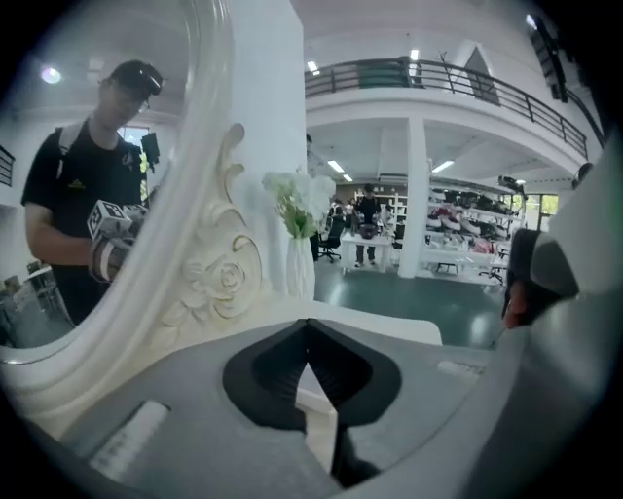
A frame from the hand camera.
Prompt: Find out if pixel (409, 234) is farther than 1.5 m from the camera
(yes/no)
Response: yes

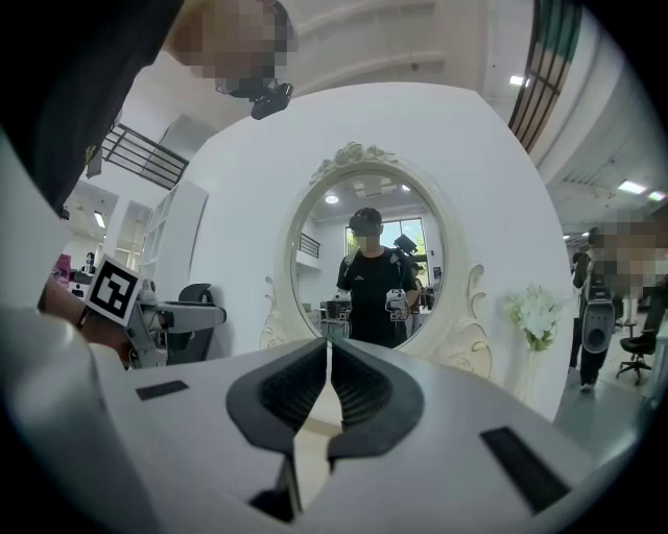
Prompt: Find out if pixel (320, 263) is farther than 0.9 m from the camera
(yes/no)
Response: no

